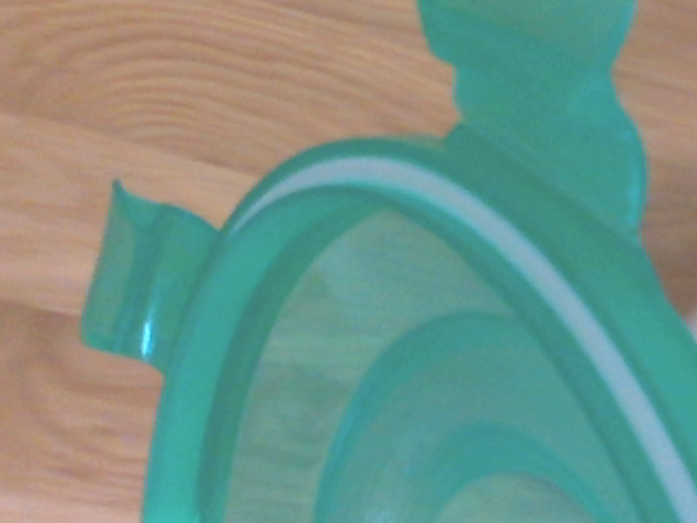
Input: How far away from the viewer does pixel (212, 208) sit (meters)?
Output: It's about 0.405 m away.
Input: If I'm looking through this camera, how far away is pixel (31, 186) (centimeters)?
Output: Estimated at 39.5 cm.
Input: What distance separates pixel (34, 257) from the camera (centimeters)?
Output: Around 39.4 cm.
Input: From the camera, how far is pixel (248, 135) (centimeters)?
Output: Close to 40.8 cm.
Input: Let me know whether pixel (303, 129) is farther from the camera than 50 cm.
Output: no
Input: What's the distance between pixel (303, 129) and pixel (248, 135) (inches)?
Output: I get 0.7 in.
